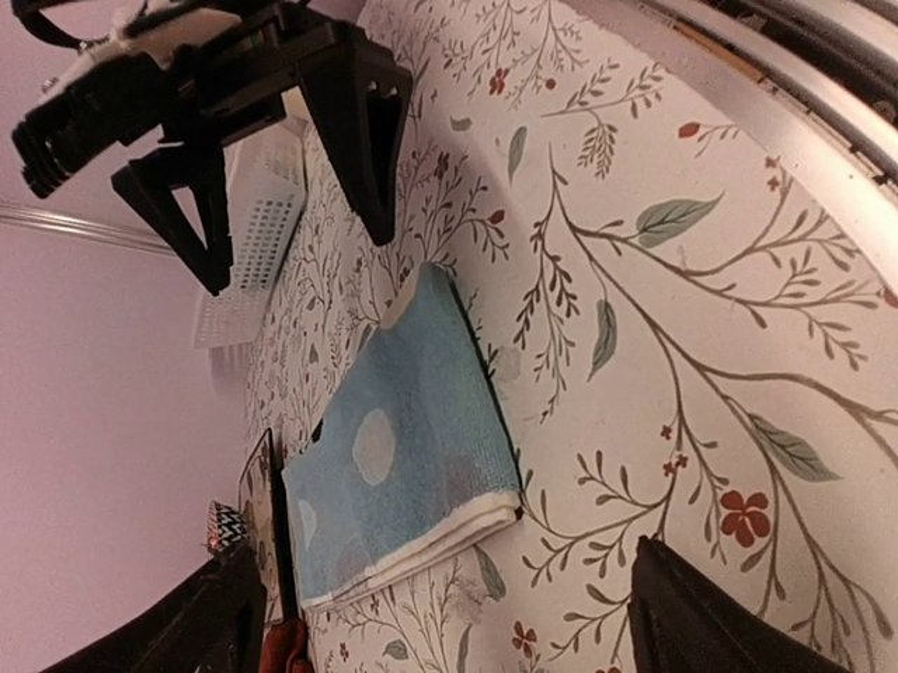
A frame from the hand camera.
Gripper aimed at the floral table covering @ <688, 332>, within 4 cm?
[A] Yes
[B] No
B
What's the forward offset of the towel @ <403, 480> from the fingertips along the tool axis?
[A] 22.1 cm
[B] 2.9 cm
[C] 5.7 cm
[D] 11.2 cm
D
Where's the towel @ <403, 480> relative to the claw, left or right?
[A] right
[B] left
B
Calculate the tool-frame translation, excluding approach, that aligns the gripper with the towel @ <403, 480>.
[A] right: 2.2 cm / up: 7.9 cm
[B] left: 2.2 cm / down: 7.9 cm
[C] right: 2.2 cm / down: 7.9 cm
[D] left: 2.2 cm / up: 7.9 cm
B
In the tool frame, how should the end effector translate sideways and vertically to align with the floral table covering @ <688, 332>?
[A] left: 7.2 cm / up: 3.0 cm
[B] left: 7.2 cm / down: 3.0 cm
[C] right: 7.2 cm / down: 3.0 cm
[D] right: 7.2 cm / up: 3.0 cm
D
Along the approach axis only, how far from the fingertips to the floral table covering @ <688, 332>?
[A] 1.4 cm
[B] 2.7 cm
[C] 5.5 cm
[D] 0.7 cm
C
